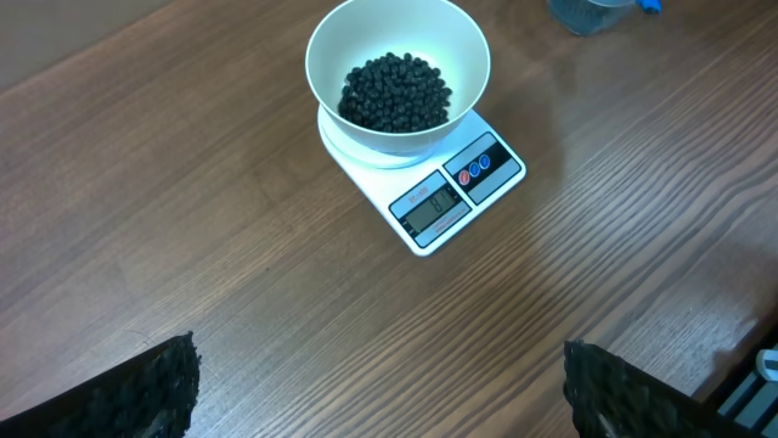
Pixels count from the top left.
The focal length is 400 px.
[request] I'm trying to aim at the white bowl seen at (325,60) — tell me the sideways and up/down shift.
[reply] 6.2 centimeters to the left and 4.4 centimeters up to line up with the white bowl seen at (325,60).
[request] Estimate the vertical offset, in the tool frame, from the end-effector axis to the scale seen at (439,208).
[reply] The up/down offset of the scale seen at (439,208) from the tool axis, in the tool frame, is 9.1 centimeters down.
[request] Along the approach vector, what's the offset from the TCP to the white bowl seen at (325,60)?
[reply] The white bowl seen at (325,60): 33.8 centimeters.
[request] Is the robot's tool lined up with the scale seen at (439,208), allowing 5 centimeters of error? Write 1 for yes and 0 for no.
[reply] 0
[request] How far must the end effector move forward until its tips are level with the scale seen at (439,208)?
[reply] Roughly 28.8 centimeters ahead of the tips.
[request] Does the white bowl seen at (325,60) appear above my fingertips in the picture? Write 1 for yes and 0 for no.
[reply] 1.
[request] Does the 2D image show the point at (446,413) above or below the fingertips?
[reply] The point at (446,413) appears below the fingertips in the 2D image.
